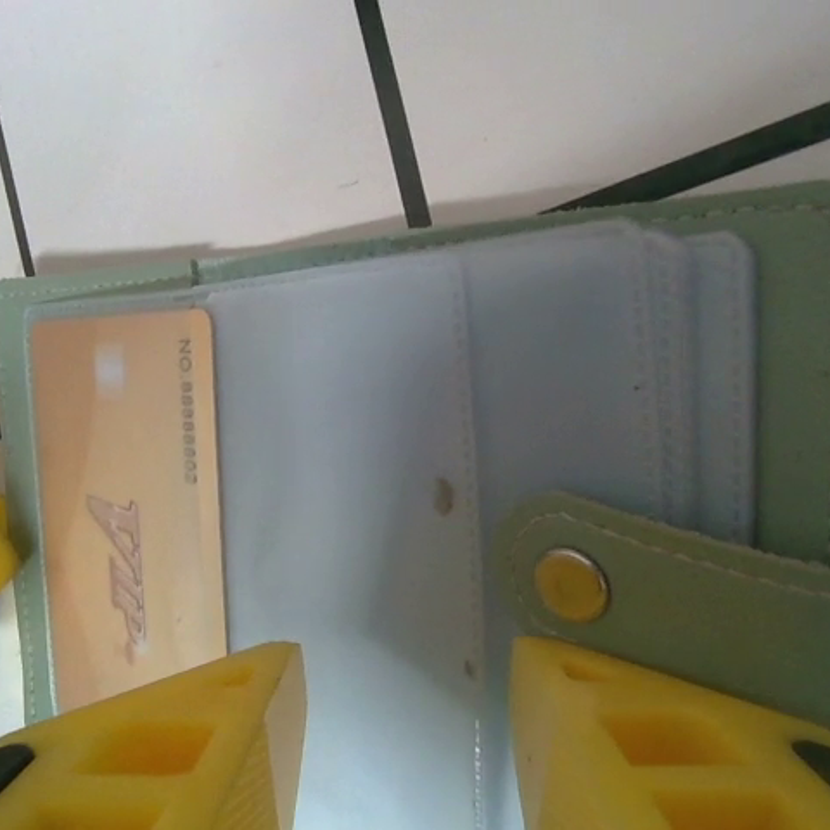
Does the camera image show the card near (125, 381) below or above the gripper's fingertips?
above
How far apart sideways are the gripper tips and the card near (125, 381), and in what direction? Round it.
2 in left
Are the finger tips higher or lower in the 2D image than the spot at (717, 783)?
higher
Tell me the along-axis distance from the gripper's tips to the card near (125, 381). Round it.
2 in
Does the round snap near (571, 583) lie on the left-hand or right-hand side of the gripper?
right
